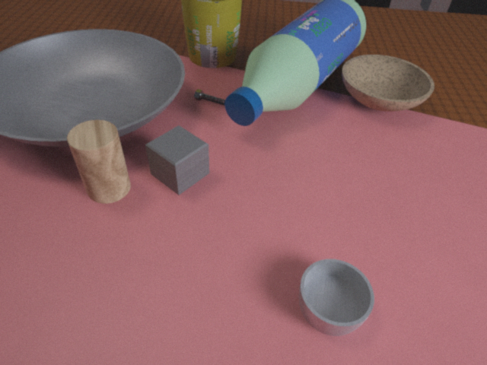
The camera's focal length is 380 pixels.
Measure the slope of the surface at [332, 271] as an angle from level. 84 degrees
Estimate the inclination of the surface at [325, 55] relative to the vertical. 30 degrees
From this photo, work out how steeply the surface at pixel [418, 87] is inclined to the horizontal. 52 degrees
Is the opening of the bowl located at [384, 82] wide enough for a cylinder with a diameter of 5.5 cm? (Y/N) Y
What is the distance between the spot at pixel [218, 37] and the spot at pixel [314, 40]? 10.7 cm
